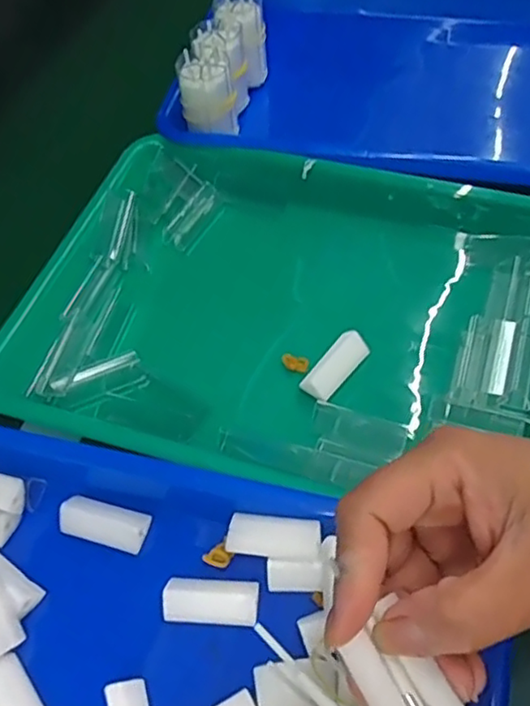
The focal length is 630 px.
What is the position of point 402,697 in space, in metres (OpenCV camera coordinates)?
(0.042, 0.104, 0.183)

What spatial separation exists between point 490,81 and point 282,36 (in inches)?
8.42

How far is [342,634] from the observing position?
18.2 centimetres

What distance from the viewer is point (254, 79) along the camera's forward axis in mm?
534

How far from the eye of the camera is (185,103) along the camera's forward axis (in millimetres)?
476

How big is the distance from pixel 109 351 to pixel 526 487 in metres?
0.274

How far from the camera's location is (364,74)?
682 mm

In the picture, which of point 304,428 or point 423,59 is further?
point 423,59

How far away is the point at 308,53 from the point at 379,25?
8.3 centimetres

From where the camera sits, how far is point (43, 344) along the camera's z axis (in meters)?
0.399

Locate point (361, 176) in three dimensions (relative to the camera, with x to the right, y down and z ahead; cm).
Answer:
(6.8, -12.4, 45.1)

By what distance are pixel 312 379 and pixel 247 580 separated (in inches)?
4.70

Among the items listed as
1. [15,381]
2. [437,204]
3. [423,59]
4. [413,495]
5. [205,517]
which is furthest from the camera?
[423,59]

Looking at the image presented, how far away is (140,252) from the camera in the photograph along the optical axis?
445mm

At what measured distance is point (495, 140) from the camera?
26.53 inches

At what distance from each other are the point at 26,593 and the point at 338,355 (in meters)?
0.213

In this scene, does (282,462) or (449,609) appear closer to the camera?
(449,609)

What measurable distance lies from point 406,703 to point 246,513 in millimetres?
147

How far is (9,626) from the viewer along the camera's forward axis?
29.7 cm

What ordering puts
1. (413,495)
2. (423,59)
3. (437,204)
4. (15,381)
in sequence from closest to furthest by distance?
(413,495) < (15,381) < (437,204) < (423,59)

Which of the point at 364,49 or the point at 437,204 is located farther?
the point at 364,49

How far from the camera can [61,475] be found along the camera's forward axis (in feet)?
1.138

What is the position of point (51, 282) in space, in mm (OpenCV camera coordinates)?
(-141, -46, 422)
